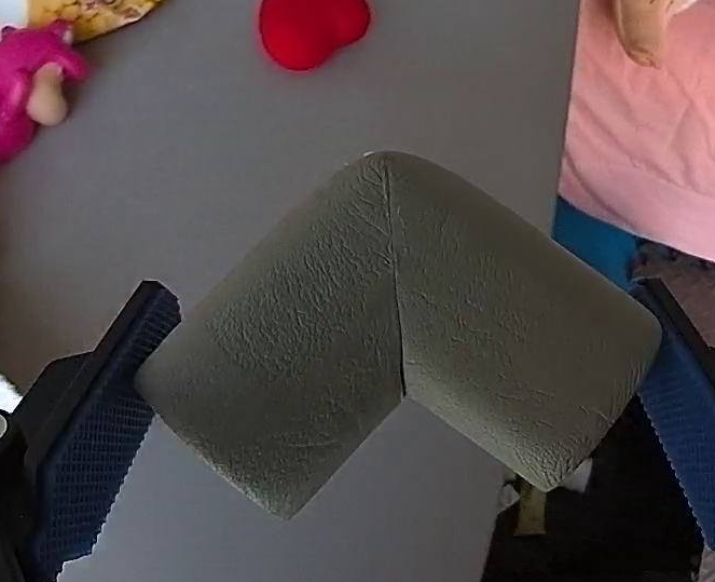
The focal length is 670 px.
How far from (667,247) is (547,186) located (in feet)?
3.068

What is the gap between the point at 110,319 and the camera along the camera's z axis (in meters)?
0.217

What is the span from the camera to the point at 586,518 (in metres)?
0.846

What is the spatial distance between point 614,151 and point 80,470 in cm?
88.8

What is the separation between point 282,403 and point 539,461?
0.038m

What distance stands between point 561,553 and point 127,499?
774 millimetres

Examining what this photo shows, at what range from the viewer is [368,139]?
0.822ft

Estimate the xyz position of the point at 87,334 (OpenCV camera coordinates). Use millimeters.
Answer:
(-91, 18, 215)

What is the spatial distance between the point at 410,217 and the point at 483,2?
0.764 feet

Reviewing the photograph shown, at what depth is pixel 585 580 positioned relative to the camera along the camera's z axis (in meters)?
0.745

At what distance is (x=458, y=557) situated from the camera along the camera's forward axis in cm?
19.0

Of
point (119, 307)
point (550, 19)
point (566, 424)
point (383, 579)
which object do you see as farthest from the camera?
point (550, 19)

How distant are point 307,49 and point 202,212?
0.255 feet

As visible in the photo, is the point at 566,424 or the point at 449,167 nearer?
the point at 566,424

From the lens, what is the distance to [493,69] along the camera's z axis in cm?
26.8

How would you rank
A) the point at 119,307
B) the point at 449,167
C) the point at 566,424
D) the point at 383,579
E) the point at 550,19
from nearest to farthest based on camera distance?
1. the point at 566,424
2. the point at 383,579
3. the point at 119,307
4. the point at 449,167
5. the point at 550,19

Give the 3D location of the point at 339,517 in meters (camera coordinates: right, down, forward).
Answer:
(-0.006, 0.069, 0.194)

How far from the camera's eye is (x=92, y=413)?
0.086m

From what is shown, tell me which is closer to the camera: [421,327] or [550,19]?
[421,327]

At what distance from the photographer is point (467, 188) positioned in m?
0.099

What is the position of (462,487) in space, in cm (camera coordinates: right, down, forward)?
(3.1, 6.2, 19.9)

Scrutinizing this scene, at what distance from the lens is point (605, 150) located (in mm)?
857

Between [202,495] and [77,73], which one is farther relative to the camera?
[77,73]
